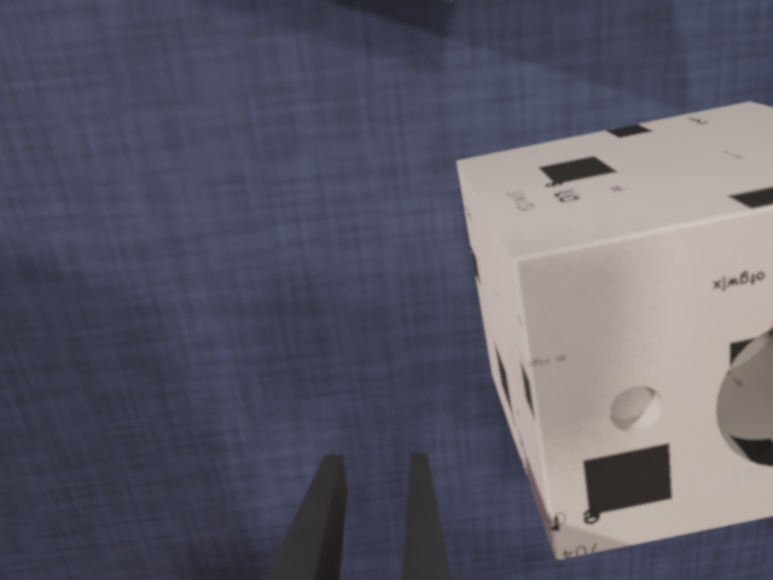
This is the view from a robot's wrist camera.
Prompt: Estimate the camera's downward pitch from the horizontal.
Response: 67 degrees

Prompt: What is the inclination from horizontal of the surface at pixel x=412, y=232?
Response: 0 degrees

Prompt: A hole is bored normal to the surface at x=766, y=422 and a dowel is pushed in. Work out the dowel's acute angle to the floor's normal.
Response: 90 degrees

